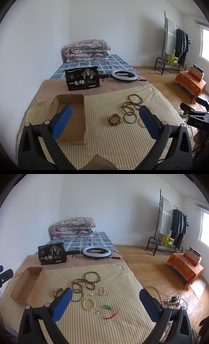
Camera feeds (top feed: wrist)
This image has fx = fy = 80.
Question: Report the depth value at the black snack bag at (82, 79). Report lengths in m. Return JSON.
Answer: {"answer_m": 0.55}

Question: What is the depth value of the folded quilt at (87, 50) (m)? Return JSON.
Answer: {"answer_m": 1.17}

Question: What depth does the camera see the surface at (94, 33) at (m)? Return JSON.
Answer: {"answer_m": 1.44}

